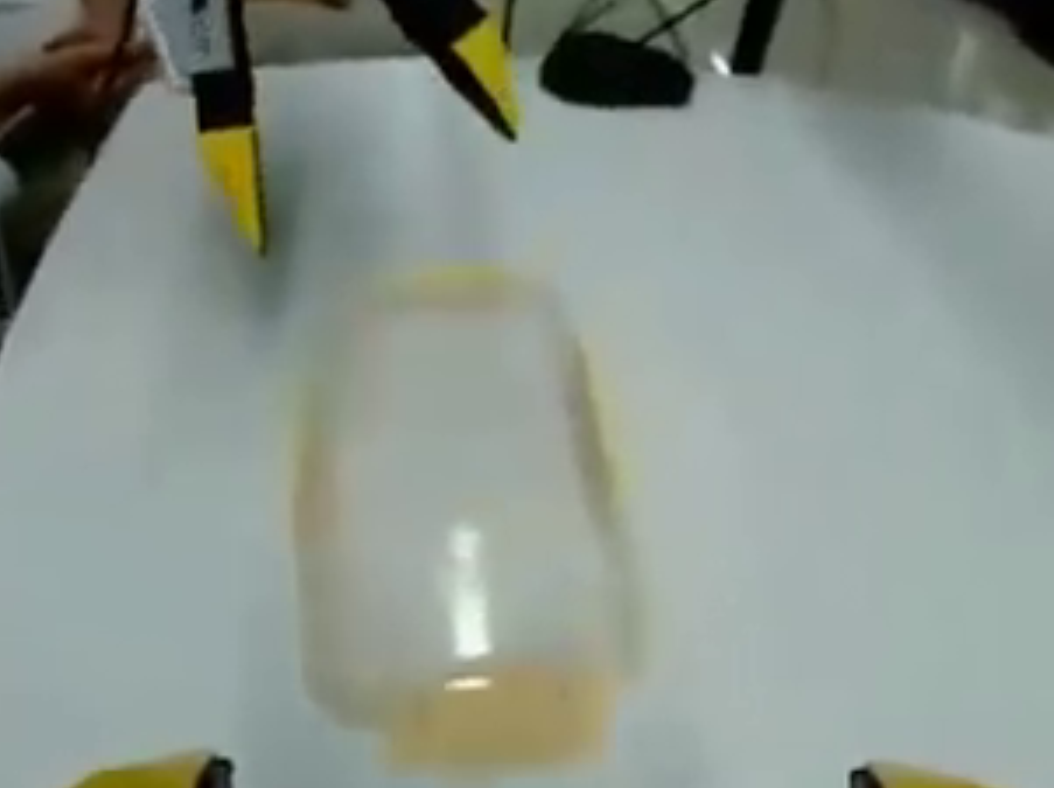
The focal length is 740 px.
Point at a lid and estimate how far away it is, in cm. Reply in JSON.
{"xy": [446, 513], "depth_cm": 25.0}
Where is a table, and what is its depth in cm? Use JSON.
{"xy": [1024, 401], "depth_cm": 31.1}
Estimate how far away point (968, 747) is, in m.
0.210
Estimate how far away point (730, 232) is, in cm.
36.1
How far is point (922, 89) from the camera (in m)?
2.246
